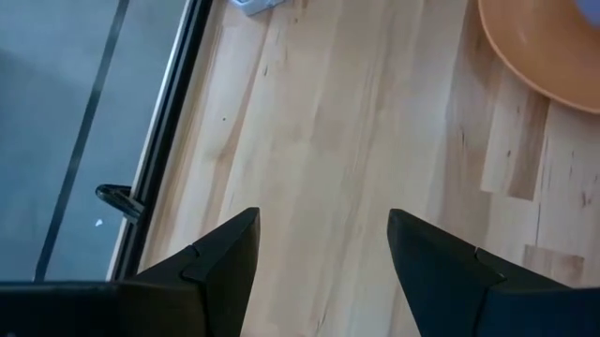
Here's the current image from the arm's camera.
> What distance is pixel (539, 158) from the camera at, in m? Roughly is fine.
I'd say 0.28 m.
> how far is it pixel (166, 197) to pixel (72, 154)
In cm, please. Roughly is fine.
Looks like 174 cm.
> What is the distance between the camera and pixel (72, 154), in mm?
Roughly 1704 mm.
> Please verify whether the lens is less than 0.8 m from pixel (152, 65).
no
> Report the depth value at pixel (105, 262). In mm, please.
Estimated at 1523 mm.
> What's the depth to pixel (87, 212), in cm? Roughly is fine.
I'd estimate 161 cm.
